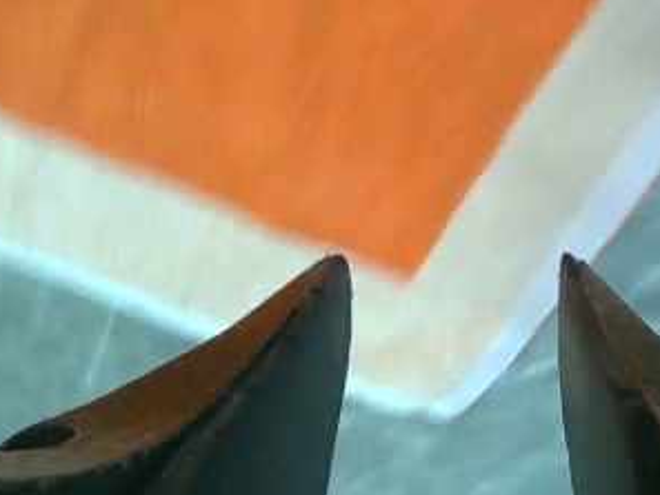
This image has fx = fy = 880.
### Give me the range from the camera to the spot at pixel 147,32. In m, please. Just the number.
0.257

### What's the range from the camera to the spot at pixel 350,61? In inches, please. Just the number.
10.0

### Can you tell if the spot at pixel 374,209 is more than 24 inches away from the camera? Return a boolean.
False

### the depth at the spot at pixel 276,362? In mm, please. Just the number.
101

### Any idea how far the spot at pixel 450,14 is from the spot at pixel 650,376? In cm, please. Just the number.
17.4

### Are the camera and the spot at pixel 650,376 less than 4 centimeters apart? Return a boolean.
False

